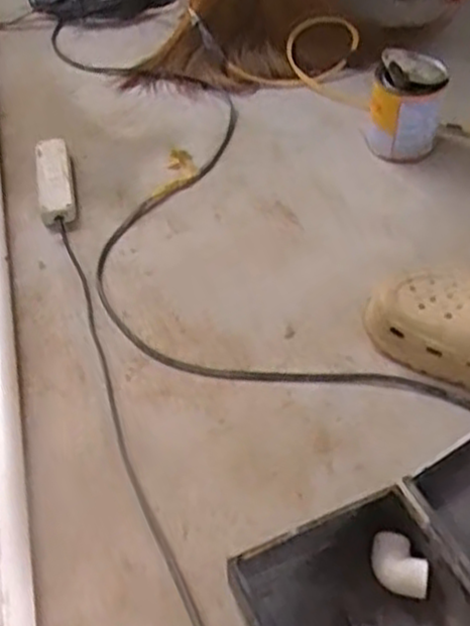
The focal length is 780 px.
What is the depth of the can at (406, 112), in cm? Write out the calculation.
Edge pixels: (418, 52), (392, 161)
Physical size ~ 13.6 cm
Size in the image = sqrt((418 - 392)**2 + (161 - 52)**2) = 112 px
Distance = focal length * physical size / size in the image = 780 * 13.6 / 112 = 94.7 cm
